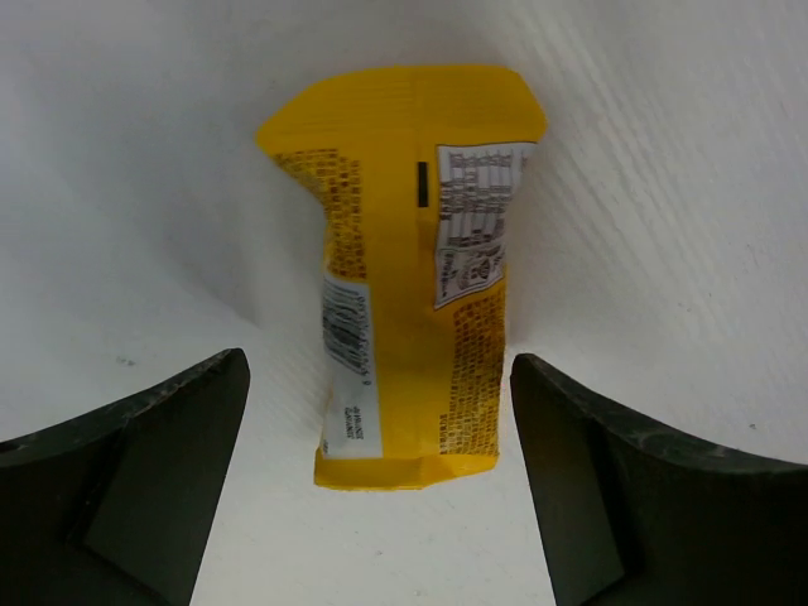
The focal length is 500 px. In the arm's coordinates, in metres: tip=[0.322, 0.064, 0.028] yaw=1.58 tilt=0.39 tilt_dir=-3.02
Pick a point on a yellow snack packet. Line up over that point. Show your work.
Yellow snack packet: at (417, 278)
Where the gripper would land: (376, 363)
Error right in the image ≈ 0.011 m
Error up in the image ≈ 0.037 m
Image right, in the arm's axes = (cos(yaw), sin(yaw)) = (cos(1.58), sin(1.58)) = (-0.009, 1.000)
Image up, in the arm's axes = (-sin(yaw), cos(yaw)) = (-1.000, -0.009)
Move = error right × image right + error up × image up = 0.011 × (-0.009, 1.000) + 0.037 × (-1.000, -0.009) = (-0.037, 0.011) m
New position = tip + move = (0.322, 0.064) + (-0.037, 0.011) = (0.285, 0.075) m
Distance to move = √((-0.037)² + 0.011²) = 0.039 m
Lined up to begin with (within 0.02 m)? 0.039 ≥ 0.02, so no
